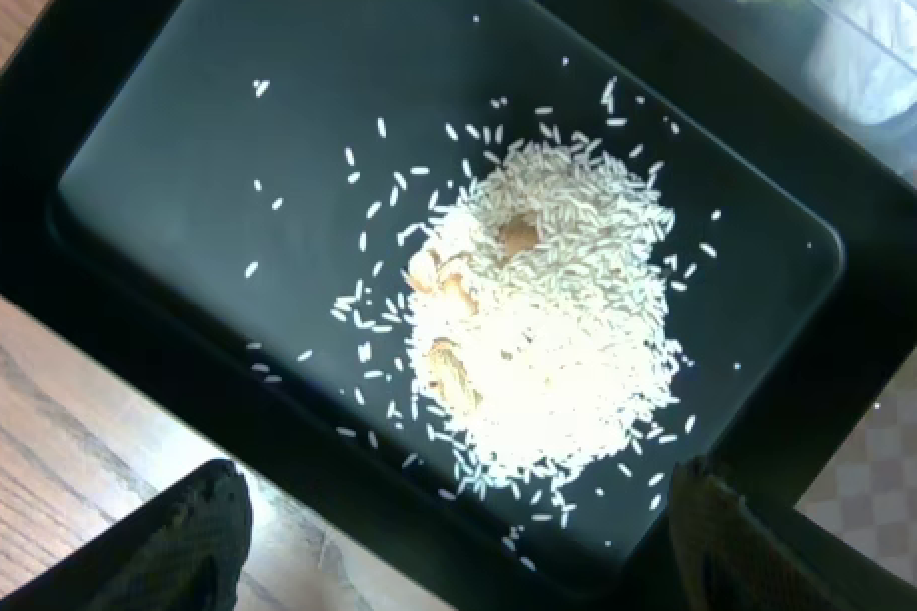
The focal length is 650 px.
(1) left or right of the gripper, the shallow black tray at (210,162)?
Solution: left
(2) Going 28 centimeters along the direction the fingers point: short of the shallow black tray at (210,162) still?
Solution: no
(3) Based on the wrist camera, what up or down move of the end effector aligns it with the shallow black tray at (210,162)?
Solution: up by 0.4 centimeters
